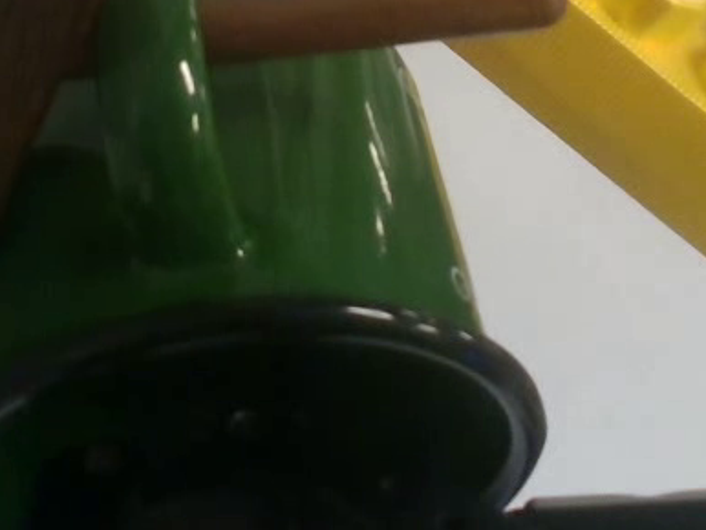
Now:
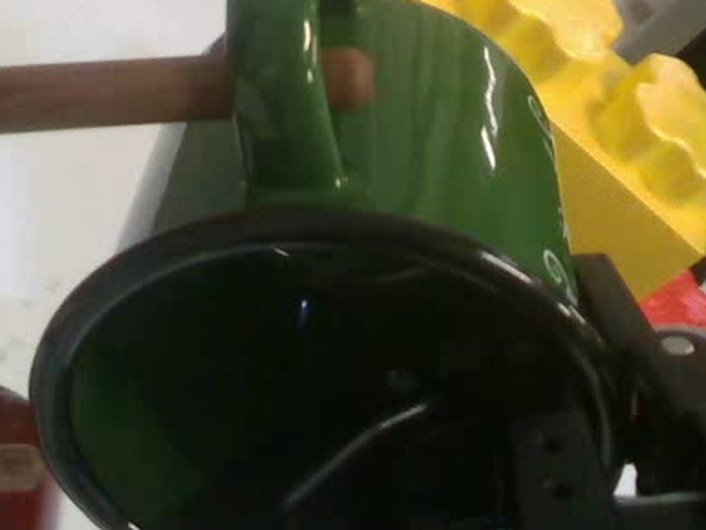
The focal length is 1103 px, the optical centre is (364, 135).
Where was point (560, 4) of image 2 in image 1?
out of view
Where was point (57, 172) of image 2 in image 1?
hidden
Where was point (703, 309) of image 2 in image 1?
out of view
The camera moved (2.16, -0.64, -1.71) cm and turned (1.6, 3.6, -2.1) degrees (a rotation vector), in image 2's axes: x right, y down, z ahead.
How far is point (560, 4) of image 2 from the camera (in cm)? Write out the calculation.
Same point in image 1: out of view, so can't triangulate
Depth ≈ 91.6 cm
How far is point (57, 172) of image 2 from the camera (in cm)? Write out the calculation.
Same point in image 1: hidden, so can't triangulate
Depth ≈ 48.9 cm
